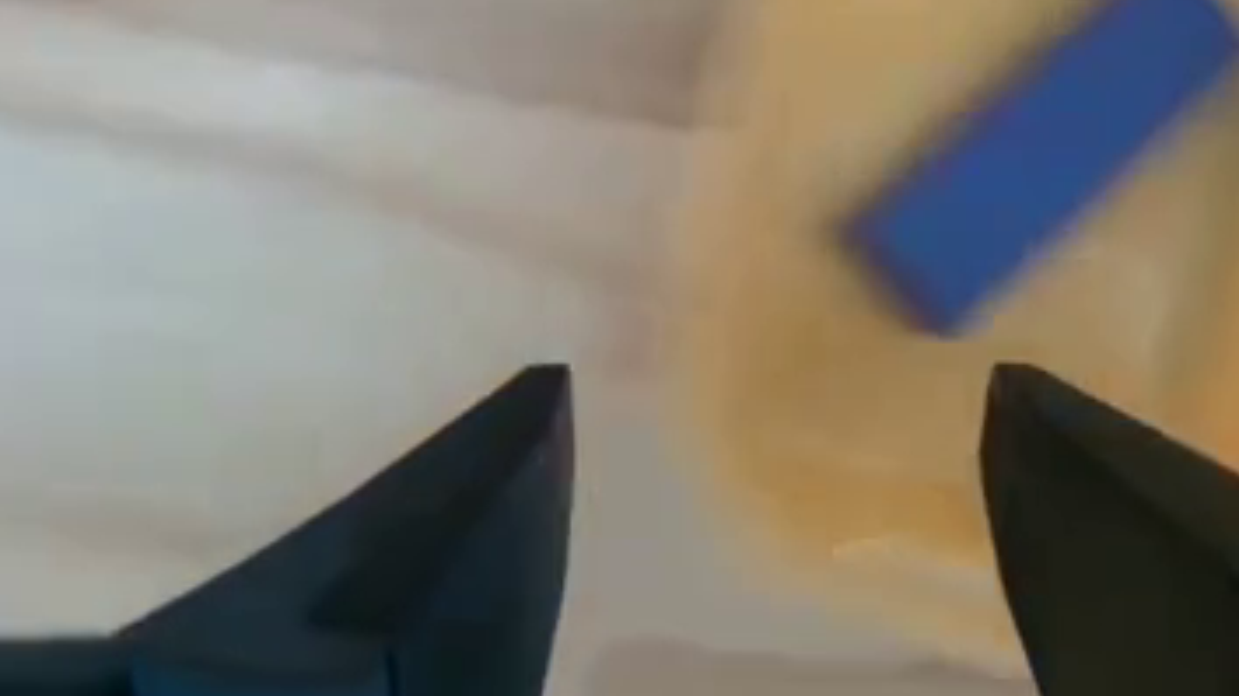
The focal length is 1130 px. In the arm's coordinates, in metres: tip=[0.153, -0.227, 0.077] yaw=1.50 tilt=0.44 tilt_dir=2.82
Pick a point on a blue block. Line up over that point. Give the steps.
Blue block: pixel (995, 194)
Spot straight below the gripper: (674, 363)
Offset right in the image ≈ 0.054 m
Offset up in the image ≈ 0.029 m
Image right, in the arm's axes = (cos(yaw), sin(yaw)) = (cos(1.50), sin(1.50)) = (0.071, 0.997)
Image up, in the arm's axes = (-sin(yaw), cos(yaw)) = (-0.997, 0.071)
Move = offset right × image right + offset up × image up = 0.054 × (0.071, 0.997) + 0.029 × (-0.997, 0.071) = (-0.025, 0.056) m
New position = tip + move = (0.153, -0.227) + (-0.025, 0.056) = (0.128, -0.171) m
Distance to move = √((-0.025)² + 0.056²) = 0.061 m
Lined up to begin with (within 0.02 m)? 0.061 ≥ 0.02, so no
